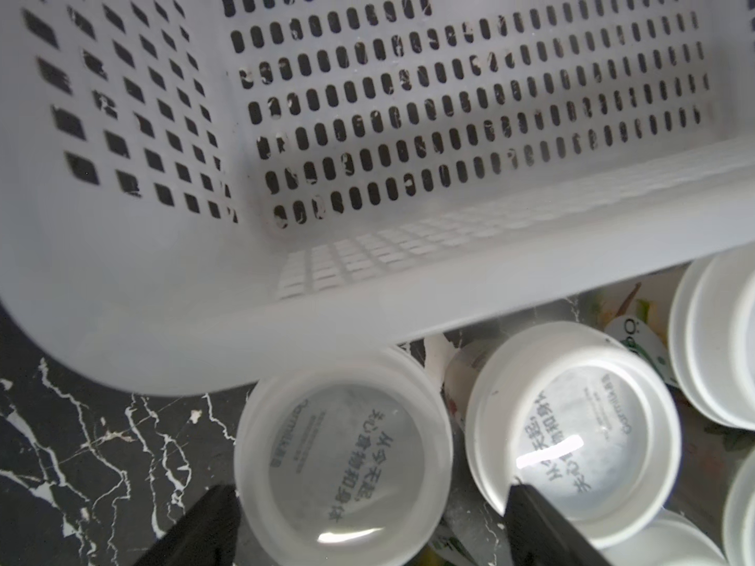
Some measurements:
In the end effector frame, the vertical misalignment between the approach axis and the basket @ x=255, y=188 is 6.0 cm up.
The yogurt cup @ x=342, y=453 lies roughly 2.2 cm from the fingertips.
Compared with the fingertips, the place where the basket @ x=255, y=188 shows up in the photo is higher.
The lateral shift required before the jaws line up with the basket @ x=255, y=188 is 5.6 cm left.
